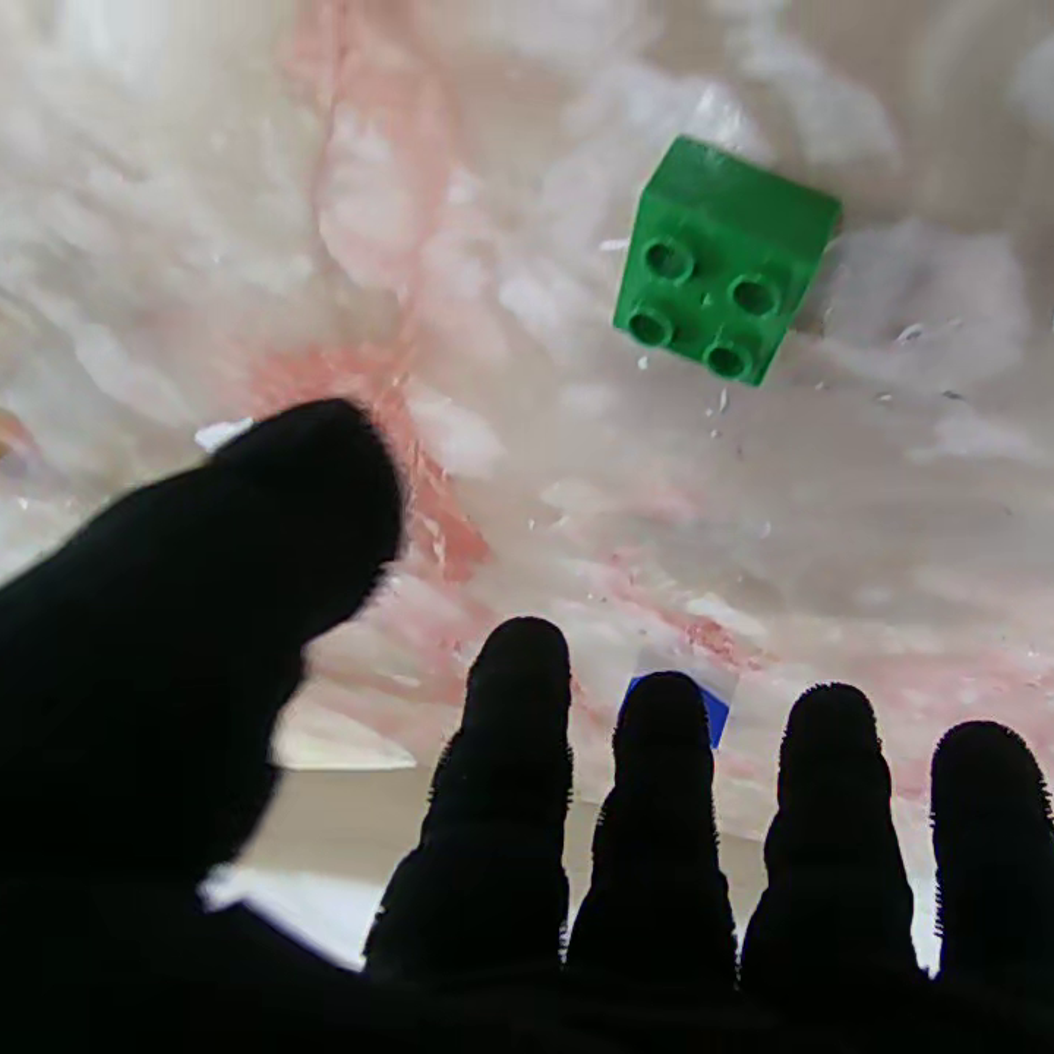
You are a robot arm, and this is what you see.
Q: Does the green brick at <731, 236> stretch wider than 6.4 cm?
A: no
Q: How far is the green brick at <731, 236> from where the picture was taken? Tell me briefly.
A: 13.5 cm or so.
